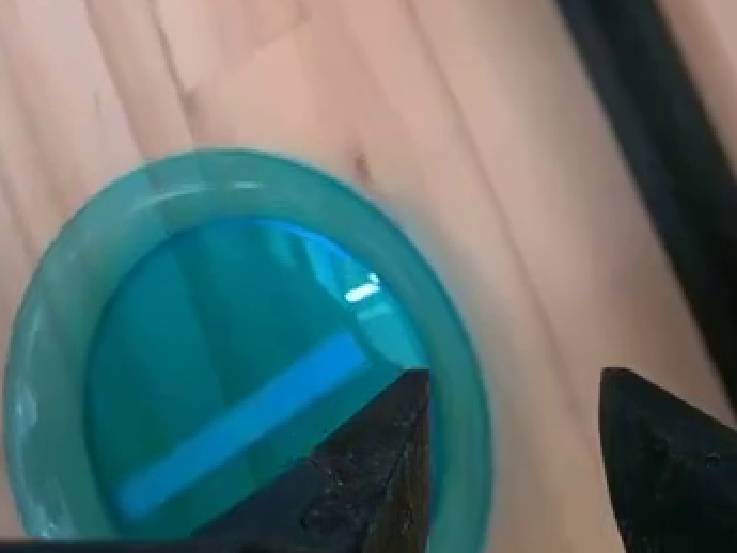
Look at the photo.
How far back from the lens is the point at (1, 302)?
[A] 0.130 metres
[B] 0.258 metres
B
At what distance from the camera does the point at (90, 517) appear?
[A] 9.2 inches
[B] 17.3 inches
A
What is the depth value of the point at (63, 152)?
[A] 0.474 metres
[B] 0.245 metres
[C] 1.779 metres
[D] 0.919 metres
B
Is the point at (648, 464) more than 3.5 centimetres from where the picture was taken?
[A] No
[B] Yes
B
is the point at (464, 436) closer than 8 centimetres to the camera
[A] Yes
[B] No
B
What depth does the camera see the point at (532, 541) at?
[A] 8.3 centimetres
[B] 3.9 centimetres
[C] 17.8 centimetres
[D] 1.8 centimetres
C
